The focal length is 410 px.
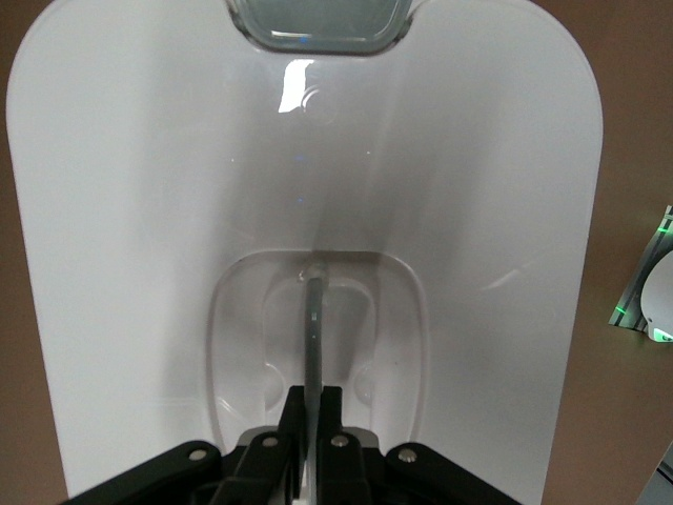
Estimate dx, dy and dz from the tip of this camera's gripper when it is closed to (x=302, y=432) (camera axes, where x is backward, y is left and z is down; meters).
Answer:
(0.025, 0.003, -0.002)

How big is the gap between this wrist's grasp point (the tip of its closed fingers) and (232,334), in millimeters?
56

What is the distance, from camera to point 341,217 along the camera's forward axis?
0.186 m

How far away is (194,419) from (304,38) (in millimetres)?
181

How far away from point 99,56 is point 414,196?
0.456 feet

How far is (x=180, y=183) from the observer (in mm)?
176

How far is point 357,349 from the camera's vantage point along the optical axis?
7.76 inches

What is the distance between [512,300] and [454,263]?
0.118 ft

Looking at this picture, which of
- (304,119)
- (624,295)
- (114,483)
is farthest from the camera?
(624,295)

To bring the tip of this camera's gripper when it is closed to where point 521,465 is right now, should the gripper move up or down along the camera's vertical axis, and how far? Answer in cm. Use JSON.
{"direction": "down", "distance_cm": 5.7}

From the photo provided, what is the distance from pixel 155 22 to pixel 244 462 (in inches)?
6.24

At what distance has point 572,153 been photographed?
18.1cm

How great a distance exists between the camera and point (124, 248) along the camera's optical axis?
0.585 ft

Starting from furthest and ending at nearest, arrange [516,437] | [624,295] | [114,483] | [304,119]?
[624,295] > [516,437] > [304,119] > [114,483]

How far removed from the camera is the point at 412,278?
19.8 centimetres

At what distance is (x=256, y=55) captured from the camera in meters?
0.163

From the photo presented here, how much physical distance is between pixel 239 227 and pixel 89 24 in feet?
0.308

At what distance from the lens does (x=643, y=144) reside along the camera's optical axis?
1.391 ft

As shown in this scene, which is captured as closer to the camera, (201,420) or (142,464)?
(142,464)

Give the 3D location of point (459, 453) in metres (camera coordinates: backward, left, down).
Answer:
(-0.222, -0.065, 0.108)

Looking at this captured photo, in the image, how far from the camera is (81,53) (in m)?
0.153

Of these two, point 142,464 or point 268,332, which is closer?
point 142,464

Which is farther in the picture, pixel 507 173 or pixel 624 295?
pixel 624 295

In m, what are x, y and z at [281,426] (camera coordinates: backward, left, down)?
(-0.129, 0.019, 0.054)

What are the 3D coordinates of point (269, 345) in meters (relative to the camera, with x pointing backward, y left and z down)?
(-0.194, 0.033, 0.042)

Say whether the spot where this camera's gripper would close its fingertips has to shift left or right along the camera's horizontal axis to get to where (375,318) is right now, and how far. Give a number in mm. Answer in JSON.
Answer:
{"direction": "right", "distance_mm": 28}
